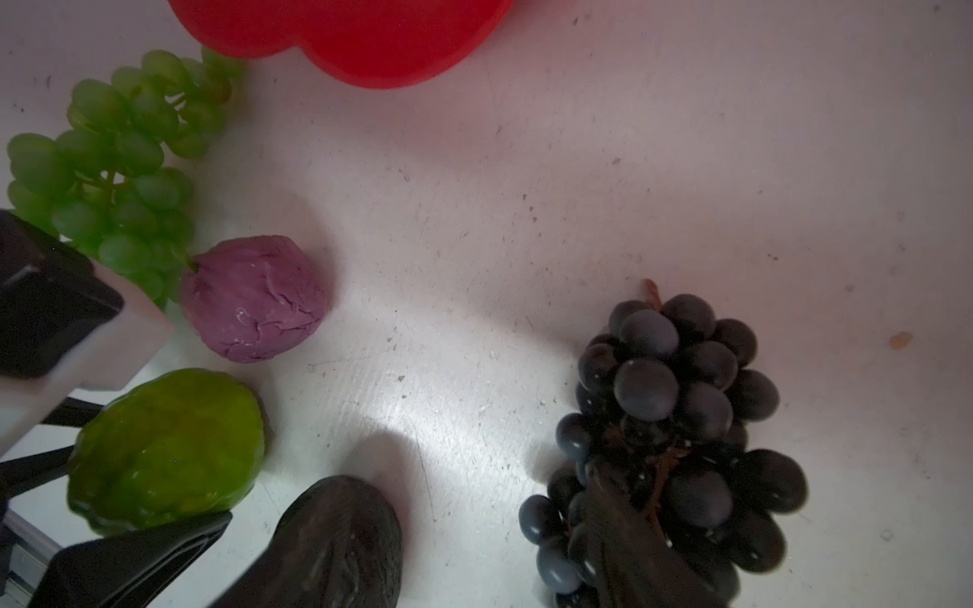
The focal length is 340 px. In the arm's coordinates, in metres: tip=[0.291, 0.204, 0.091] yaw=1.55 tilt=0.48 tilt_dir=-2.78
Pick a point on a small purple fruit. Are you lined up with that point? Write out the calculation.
Small purple fruit: pixel (253, 301)
Going straight down, the gripper lands at: (505, 405)
Error right in the picture ≈ -0.104 m
Error up in the picture ≈ 0.050 m
Picture right, in the arm's axes = (cos(yaw), sin(yaw)) = (cos(1.55), sin(1.55)) = (0.021, 1.000)
Picture up, in the arm's axes = (-sin(yaw), cos(yaw)) = (-1.000, 0.021)
Move = error right * picture right + error up * picture up = -0.104 * (0.021, 1.000) + 0.050 * (-1.000, 0.021) = (-0.052, -0.103) m
Target = tip + move = (0.291, 0.204) + (-0.052, -0.103) = (0.239, 0.101) m
Distance to move = sqrt((-0.052)^2 + (-0.103)^2) = 0.115 m
Lined up (within 0.02 m)? 0.115 >= 0.02, so no
